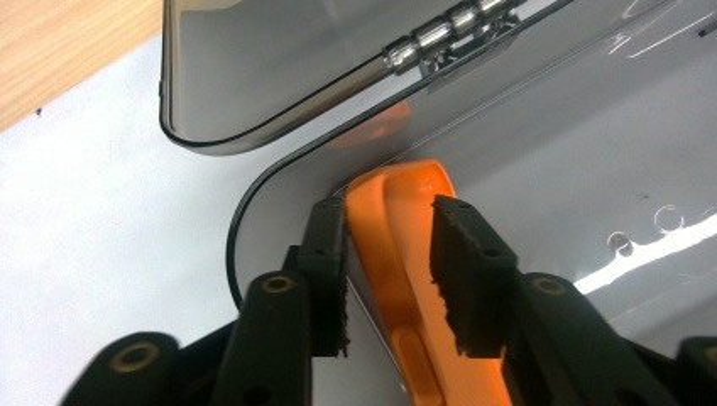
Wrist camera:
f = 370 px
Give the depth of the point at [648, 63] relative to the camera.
0.157 meters
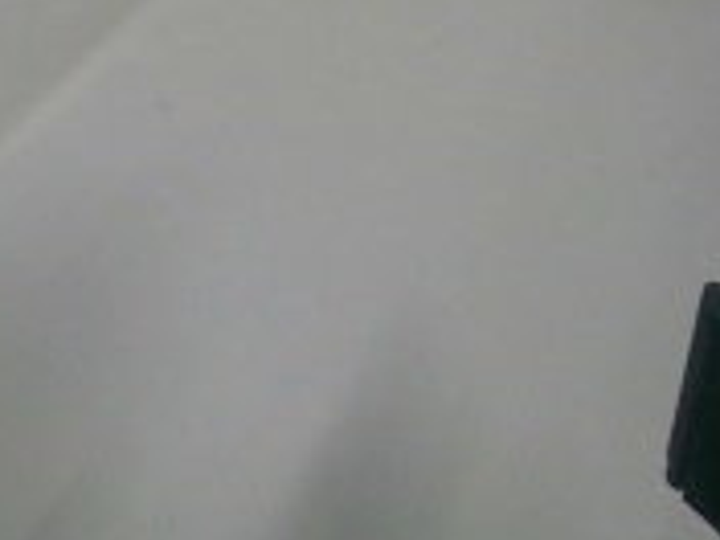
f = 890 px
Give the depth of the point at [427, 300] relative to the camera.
0.181 meters
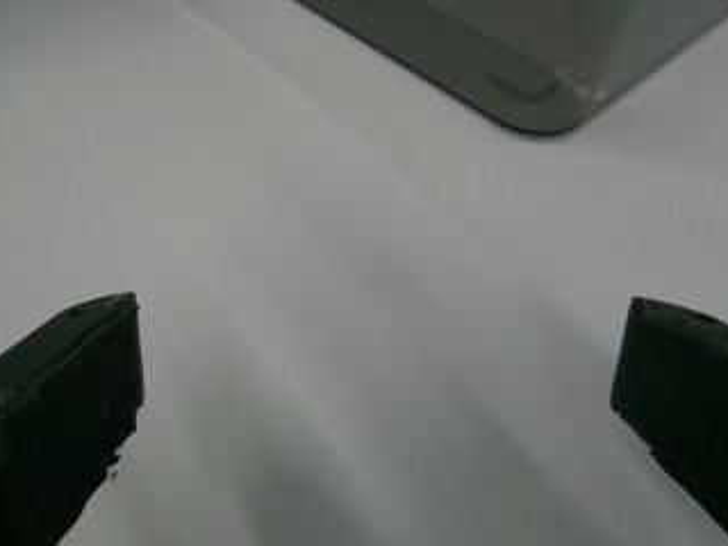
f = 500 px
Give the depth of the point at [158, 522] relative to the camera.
0.109 meters
